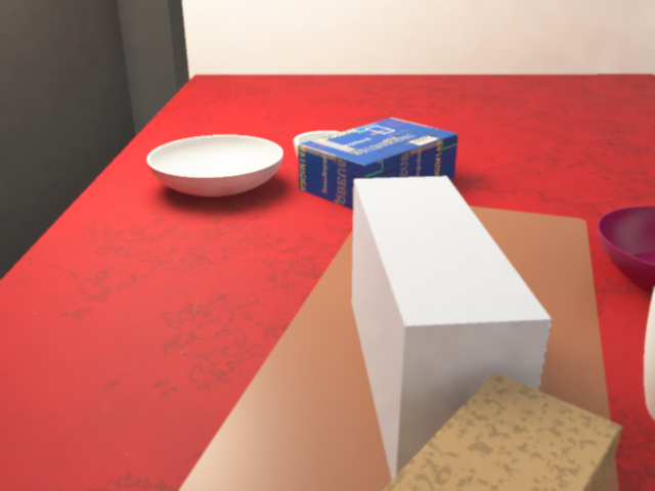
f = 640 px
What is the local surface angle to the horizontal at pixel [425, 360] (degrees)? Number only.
90
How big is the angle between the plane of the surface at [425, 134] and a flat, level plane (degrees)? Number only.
0
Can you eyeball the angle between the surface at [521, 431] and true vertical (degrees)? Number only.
90
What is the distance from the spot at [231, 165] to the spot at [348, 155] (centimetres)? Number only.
18.7
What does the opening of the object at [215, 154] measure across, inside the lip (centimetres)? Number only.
15.2
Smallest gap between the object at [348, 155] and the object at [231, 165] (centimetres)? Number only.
2.0
